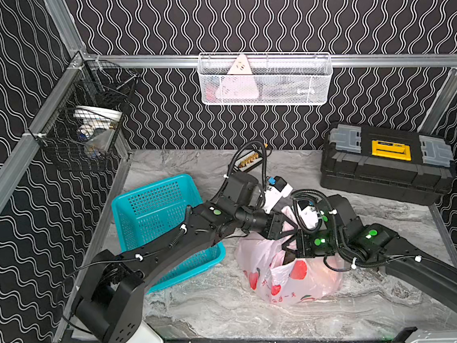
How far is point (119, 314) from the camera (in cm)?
43.4
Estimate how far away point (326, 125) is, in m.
1.176
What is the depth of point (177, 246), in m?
0.522
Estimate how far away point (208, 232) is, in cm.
57.5
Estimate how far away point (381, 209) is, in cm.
106.3
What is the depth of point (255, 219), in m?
0.694
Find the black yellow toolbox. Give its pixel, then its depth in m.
(425, 162), 0.955 m
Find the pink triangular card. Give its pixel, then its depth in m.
(230, 87), 0.889 m
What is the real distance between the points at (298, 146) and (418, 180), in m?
0.475
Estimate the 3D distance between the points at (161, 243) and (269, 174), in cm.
70.8
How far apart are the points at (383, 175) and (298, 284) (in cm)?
45.9
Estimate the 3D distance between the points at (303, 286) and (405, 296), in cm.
32.6
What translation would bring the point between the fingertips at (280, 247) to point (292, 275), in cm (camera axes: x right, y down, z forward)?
3.0, 7.4, 0.0
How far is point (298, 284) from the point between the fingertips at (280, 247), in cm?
10.7
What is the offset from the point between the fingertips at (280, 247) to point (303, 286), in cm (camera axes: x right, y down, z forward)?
5.6, 9.8, -1.8
